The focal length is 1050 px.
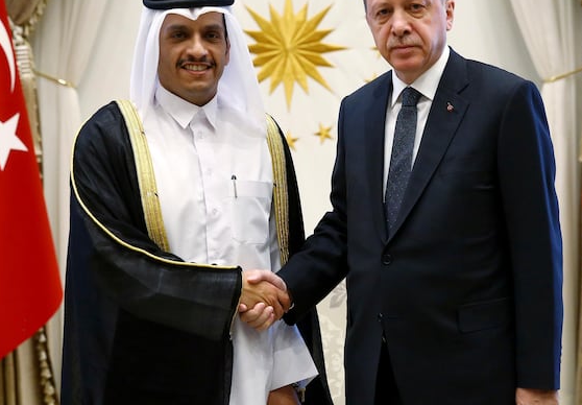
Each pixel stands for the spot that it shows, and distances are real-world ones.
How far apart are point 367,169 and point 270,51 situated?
2483mm

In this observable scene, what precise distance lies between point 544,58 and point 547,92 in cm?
15

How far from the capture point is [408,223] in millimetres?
2469

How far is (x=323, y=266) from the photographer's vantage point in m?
2.75

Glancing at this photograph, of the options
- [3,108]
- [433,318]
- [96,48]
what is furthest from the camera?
[96,48]

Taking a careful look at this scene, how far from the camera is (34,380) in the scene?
15.9 ft

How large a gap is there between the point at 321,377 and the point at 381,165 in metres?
0.70

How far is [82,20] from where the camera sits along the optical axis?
4878 mm

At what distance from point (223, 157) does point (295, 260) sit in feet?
1.10

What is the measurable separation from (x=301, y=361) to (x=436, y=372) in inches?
18.9

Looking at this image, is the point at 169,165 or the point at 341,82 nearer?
the point at 169,165

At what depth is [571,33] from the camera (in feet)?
15.8

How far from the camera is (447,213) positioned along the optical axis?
2.44 metres

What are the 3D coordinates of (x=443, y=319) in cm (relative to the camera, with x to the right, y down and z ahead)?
(36, 27, 245)

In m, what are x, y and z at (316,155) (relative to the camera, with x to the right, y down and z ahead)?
(0.12, -0.23, 4.97)

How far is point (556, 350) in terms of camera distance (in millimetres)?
2417

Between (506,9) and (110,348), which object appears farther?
(506,9)

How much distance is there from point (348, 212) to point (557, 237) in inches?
20.3

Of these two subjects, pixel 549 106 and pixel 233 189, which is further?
pixel 549 106

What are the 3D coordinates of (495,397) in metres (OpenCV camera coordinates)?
(0.48, 0.45, 2.46)

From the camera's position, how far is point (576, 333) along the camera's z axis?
16.0 feet

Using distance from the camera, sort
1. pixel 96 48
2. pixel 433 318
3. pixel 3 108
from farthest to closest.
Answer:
1. pixel 96 48
2. pixel 3 108
3. pixel 433 318

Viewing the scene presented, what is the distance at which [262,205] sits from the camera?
2796 mm
